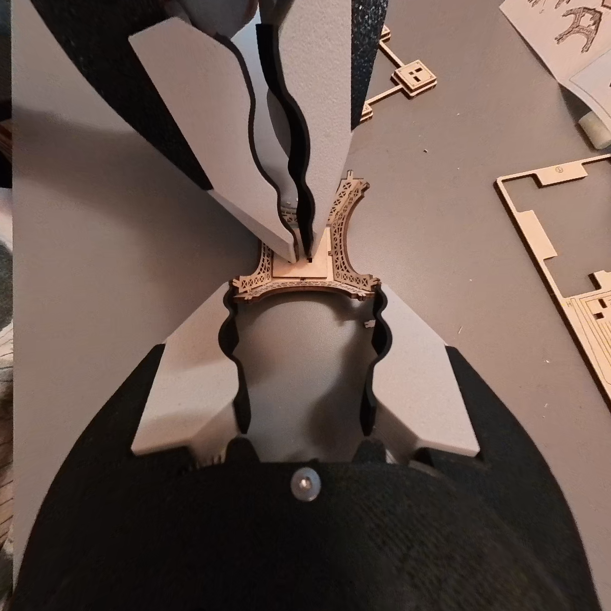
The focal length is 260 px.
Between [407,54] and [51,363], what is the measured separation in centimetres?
32.7

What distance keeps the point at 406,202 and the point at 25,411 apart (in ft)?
0.82

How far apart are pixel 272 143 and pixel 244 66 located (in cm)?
11.7

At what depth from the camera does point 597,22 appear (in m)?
0.18

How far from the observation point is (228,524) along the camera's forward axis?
0.146ft

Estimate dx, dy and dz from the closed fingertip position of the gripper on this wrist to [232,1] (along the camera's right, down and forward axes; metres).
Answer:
(-0.024, -0.086, -0.068)

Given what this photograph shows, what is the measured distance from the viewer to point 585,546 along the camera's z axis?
0.12 meters

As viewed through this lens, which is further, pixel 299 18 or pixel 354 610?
pixel 299 18

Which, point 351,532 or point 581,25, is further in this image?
point 581,25

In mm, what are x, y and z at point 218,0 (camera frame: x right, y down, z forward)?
(-28, -98, 83)

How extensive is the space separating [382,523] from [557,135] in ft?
0.89

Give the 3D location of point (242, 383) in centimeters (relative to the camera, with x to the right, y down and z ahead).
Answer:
(-1.9, 2.3, 7.5)

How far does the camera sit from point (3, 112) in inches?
9.72

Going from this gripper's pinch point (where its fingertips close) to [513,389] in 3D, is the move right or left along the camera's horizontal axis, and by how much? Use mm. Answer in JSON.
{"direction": "right", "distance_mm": 113}

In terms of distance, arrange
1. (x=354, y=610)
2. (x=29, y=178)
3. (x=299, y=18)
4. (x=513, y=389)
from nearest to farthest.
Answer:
(x=354, y=610)
(x=299, y=18)
(x=513, y=389)
(x=29, y=178)

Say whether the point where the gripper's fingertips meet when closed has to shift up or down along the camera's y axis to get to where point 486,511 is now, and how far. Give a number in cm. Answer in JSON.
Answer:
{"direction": "down", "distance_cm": 5.3}

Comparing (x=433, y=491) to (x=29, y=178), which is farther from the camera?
(x=29, y=178)

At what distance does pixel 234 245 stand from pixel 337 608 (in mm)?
157

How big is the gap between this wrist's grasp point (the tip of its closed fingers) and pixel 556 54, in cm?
26.4

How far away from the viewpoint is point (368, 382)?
7.6 cm

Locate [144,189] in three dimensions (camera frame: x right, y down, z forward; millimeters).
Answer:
(-108, -77, 171)

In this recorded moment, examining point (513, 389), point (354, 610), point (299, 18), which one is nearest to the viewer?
point (354, 610)

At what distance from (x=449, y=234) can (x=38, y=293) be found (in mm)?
254

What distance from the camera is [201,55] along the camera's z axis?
0.07 meters

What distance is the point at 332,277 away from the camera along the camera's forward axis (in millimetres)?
152

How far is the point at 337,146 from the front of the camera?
102mm

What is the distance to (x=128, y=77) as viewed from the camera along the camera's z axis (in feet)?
0.22
